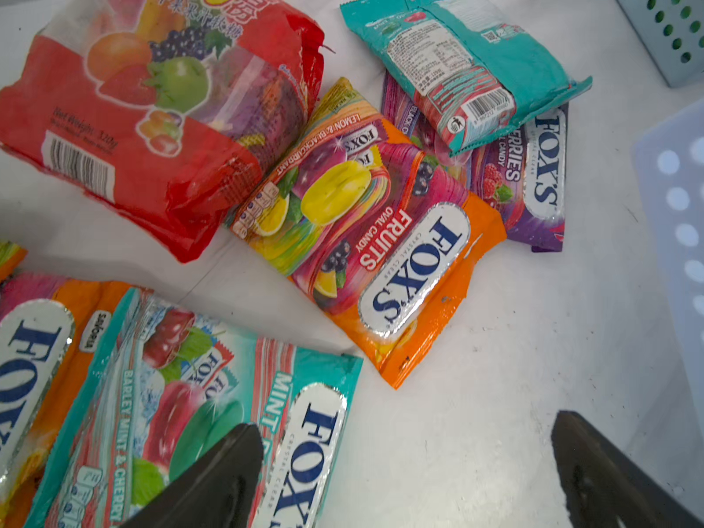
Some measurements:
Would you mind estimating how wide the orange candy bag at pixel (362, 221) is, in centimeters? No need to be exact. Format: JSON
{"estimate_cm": 14}
